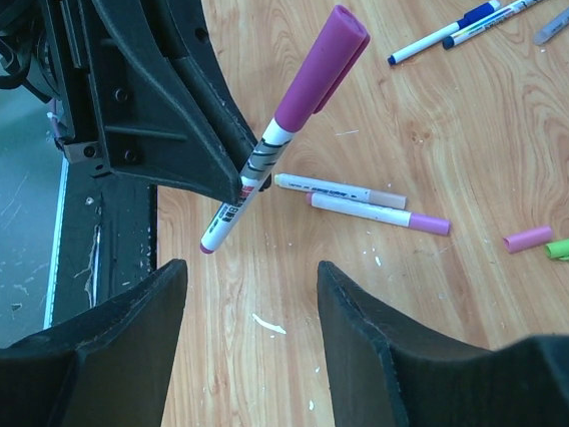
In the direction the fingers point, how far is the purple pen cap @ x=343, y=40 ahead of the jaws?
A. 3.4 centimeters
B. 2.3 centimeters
B

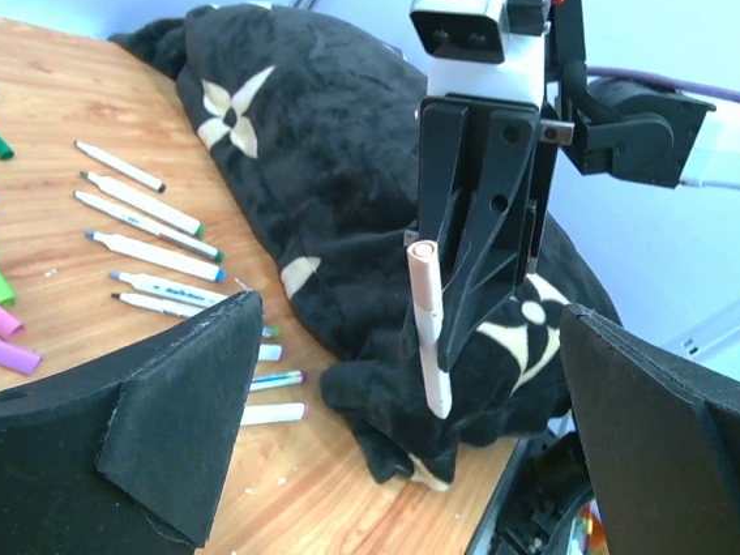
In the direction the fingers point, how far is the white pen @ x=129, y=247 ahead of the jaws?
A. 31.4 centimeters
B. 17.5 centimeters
B

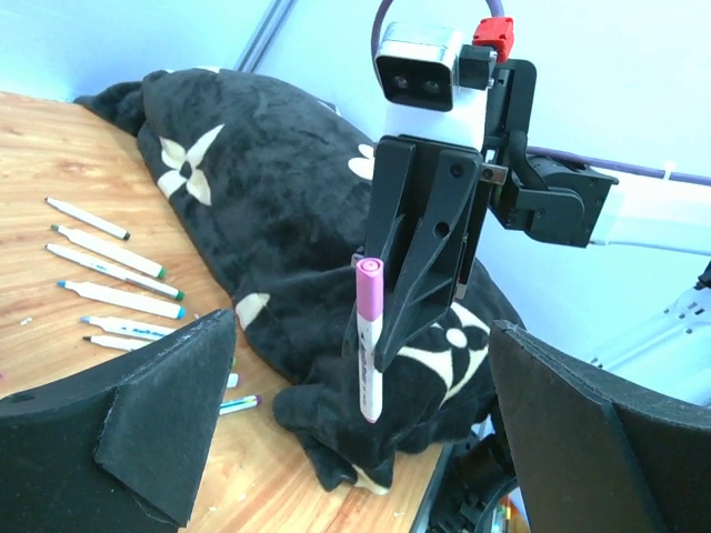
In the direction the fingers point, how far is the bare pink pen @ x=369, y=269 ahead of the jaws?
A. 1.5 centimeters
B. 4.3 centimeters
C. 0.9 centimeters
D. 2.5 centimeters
B

